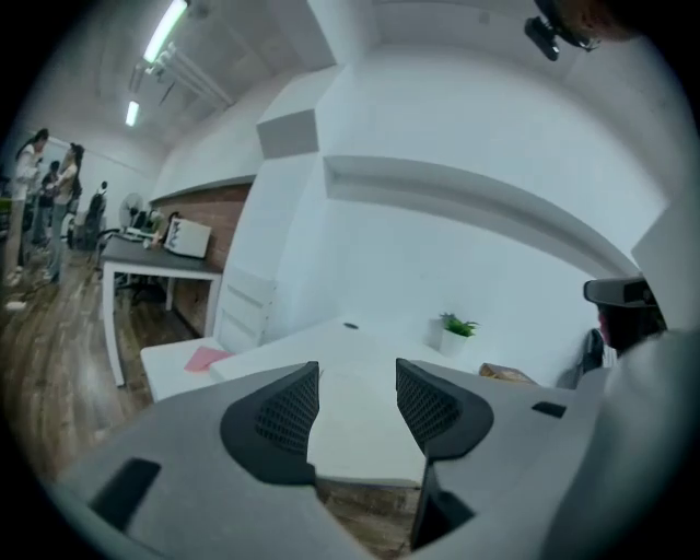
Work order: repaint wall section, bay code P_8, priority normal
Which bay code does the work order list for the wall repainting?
P_8
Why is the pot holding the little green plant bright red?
The pot isn't red; it's white.
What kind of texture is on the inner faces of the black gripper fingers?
They have a grid-like, ridged texture.
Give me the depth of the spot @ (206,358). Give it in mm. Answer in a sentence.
It's 546 millimeters away.
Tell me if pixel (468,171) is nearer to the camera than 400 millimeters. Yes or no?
no
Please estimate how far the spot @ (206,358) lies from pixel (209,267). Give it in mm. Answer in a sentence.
They're about 744 millimeters apart.
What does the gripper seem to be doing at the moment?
Hovering open near a white table
